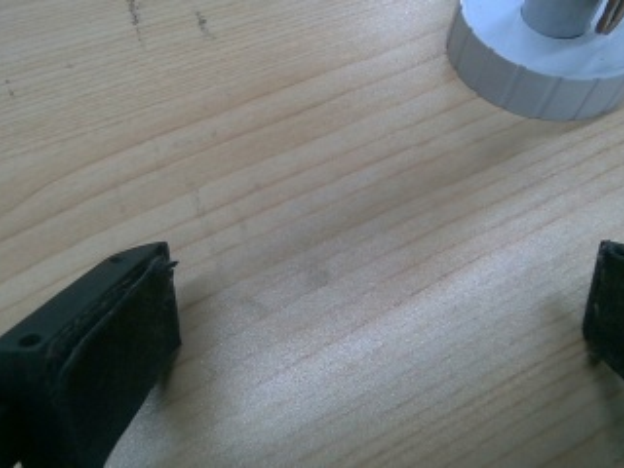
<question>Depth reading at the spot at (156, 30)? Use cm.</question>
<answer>14.4</answer>
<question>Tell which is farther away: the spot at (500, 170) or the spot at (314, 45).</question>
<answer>spot at (314, 45)</answer>
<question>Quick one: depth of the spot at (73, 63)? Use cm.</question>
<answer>13.8</answer>
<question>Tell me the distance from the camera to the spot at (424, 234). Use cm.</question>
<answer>10.5</answer>
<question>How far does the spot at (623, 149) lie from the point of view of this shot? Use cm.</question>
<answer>11.3</answer>
